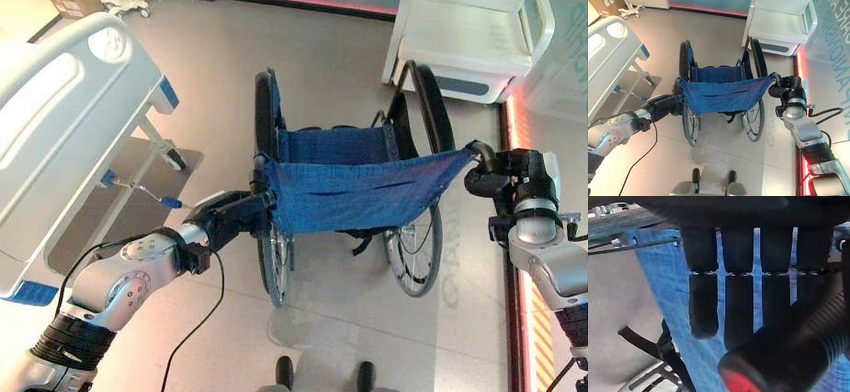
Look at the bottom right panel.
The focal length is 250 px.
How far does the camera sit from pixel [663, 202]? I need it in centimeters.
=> 6.5 centimeters
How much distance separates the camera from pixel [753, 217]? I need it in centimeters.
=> 7.1 centimeters
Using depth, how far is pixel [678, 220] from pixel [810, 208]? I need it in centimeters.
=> 3.8 centimeters
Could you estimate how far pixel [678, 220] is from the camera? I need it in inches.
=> 3.1 inches
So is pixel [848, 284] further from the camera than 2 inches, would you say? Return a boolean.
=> true
